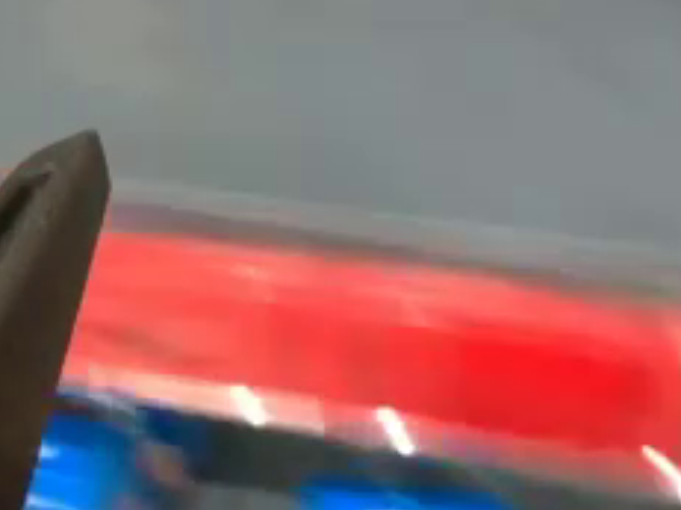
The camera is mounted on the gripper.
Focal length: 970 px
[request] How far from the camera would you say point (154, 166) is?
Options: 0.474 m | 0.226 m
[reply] 0.226 m
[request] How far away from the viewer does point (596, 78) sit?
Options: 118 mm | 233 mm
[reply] 233 mm
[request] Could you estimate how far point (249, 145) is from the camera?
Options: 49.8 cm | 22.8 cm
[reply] 22.8 cm
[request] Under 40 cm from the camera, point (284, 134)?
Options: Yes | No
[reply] Yes
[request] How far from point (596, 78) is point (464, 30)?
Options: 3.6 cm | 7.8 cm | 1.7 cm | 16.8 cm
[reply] 3.6 cm
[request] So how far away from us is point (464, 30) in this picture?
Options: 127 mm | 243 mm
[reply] 243 mm
